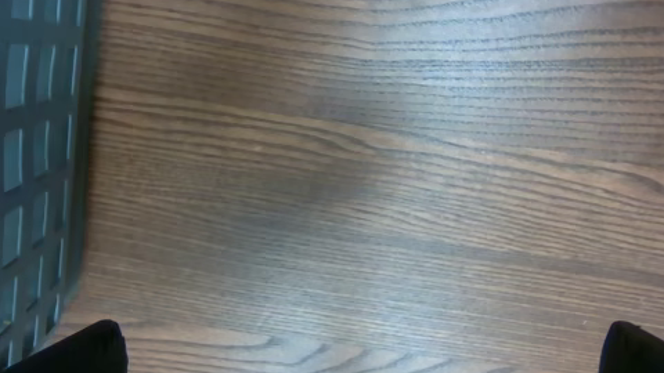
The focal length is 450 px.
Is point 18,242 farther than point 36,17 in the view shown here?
Yes

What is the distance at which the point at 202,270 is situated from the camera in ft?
1.043

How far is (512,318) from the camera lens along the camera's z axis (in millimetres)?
318

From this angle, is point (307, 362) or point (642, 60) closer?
point (642, 60)

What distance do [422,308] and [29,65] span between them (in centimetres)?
26.9

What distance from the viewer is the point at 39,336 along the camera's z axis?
267 mm

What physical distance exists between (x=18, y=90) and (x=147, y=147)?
0.100m

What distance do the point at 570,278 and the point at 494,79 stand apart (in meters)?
0.152

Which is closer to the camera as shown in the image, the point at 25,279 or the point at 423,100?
the point at 25,279

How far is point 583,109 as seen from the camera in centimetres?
27.8

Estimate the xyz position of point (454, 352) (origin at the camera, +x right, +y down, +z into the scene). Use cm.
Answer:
(9.1, 12.4, 32.8)

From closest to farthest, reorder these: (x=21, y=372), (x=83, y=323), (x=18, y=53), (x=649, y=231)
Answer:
1. (x=21, y=372)
2. (x=18, y=53)
3. (x=649, y=231)
4. (x=83, y=323)

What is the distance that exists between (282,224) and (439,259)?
11.0cm

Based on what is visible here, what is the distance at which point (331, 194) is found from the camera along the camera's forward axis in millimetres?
300

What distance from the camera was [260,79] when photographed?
28.3 centimetres

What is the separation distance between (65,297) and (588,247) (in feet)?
1.162

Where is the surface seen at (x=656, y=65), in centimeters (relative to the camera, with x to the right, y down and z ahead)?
(20.3, -7.6, 26.9)

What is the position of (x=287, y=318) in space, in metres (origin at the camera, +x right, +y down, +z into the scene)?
(-0.032, 0.095, 0.325)

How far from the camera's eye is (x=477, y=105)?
0.280 metres

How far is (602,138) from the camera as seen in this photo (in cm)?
28.2

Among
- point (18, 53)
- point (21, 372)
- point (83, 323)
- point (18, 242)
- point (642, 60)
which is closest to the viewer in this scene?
point (21, 372)

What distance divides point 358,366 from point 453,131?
186mm

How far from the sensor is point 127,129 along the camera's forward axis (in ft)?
0.965
